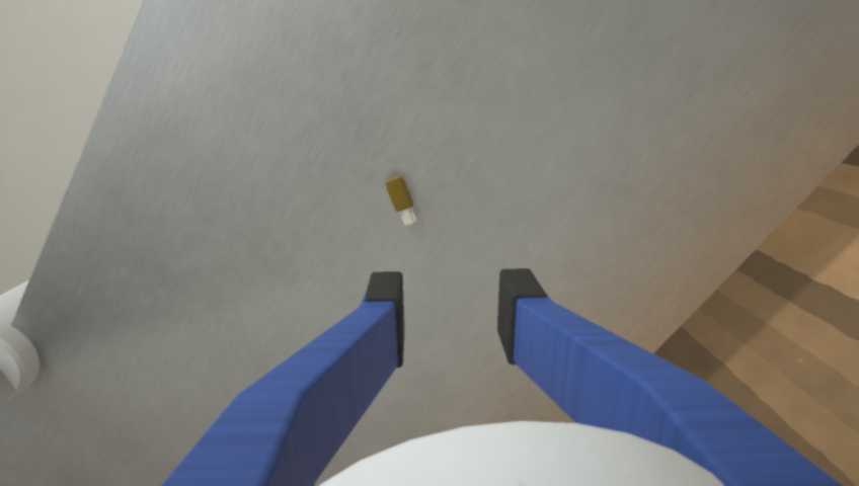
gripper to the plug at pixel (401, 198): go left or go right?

Left!

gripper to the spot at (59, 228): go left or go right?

Left!

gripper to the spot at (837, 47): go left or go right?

Right!

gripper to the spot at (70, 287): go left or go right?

Left!

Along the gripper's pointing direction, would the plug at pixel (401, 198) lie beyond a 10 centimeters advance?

Yes

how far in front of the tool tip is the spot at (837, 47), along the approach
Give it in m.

Approx. 0.260 meters.

